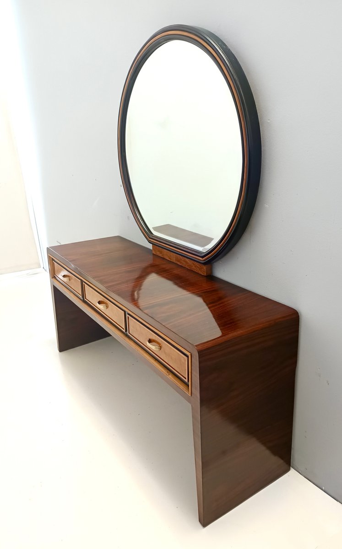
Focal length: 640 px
Q1. Which would be longer on a tape measure, the vanity table at (182, 290) or the mirror glass?
Options: the vanity table | the mirror glass
A1. the vanity table

